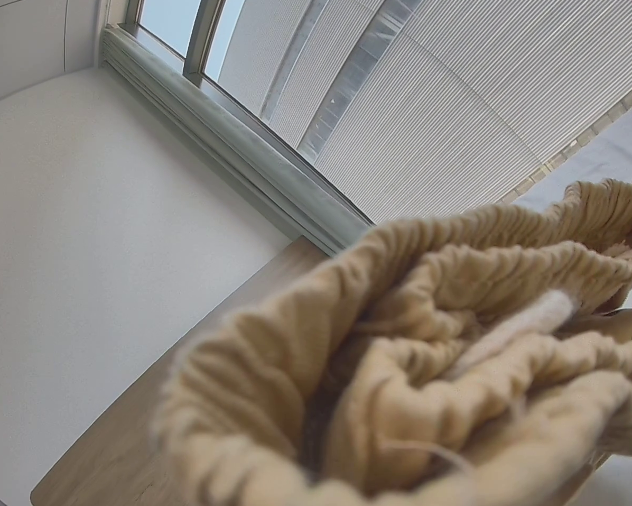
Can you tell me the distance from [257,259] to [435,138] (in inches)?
35.78

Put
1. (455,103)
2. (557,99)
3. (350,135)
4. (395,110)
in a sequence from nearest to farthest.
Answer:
1. (557,99)
2. (455,103)
3. (395,110)
4. (350,135)

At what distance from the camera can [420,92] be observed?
2.854 ft

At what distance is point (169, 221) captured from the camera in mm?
1175

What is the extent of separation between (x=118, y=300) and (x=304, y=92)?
1136 millimetres

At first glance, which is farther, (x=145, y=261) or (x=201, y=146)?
(x=201, y=146)

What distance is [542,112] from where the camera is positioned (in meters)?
0.650

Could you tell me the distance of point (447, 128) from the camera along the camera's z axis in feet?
2.866

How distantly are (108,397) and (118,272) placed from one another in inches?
18.31

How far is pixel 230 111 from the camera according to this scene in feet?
4.321

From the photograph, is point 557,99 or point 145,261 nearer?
point 557,99

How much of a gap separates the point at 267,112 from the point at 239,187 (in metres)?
0.403

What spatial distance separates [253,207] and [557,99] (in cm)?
136.8

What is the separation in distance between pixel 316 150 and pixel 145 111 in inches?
44.87

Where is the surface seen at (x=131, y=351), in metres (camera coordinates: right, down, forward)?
(-0.640, 0.324, 0.818)

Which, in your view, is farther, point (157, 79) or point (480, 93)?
point (157, 79)

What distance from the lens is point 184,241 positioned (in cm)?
115.4

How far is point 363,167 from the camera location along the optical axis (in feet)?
3.806

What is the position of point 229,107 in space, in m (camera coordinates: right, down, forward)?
(-0.466, -0.762, 1.332)

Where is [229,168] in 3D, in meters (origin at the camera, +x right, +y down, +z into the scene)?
(-0.436, -0.422, 1.331)

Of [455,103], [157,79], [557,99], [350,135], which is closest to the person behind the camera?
[557,99]

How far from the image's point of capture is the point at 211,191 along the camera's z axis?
4.468ft

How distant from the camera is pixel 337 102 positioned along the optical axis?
1082 mm
